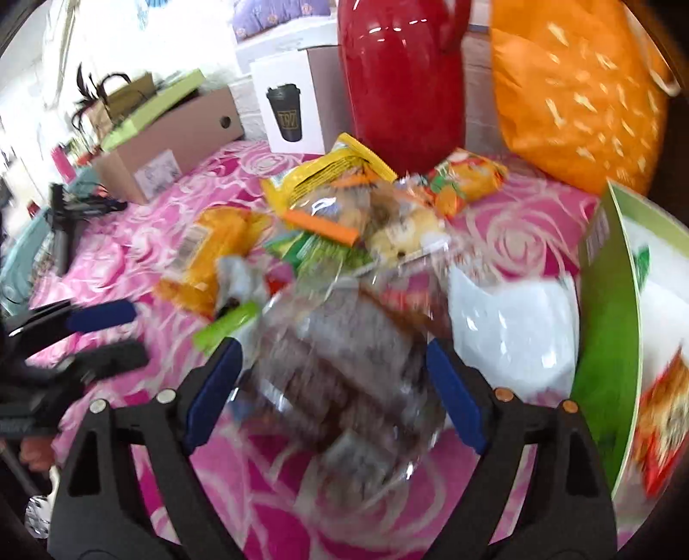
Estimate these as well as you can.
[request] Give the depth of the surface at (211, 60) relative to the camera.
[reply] around 0.353 m
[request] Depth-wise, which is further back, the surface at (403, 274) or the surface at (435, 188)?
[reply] the surface at (435, 188)
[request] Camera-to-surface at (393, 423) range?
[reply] around 0.094 m
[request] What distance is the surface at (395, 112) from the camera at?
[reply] around 0.222 m
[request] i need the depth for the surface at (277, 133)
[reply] around 0.328 m
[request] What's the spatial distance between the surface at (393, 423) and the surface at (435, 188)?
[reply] around 0.182 m
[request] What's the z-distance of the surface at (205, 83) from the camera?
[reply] around 0.407 m
